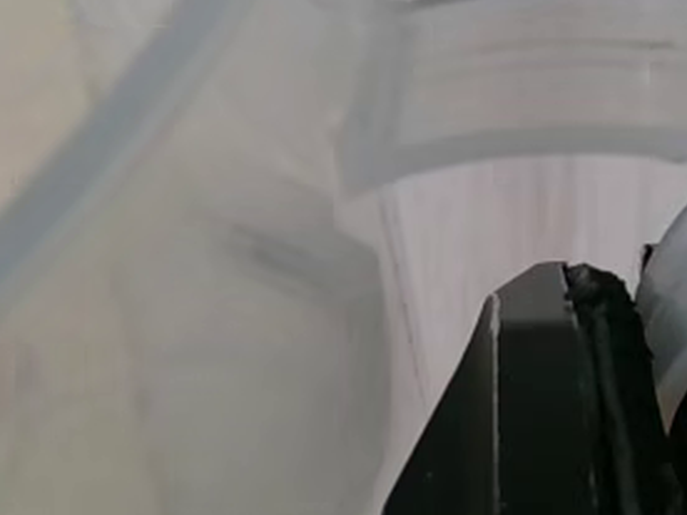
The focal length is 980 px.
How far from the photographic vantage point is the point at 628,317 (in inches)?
2.86

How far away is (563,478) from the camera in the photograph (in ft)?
0.201

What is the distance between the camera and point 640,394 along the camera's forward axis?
0.068 metres

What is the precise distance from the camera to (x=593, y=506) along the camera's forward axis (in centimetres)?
6.0
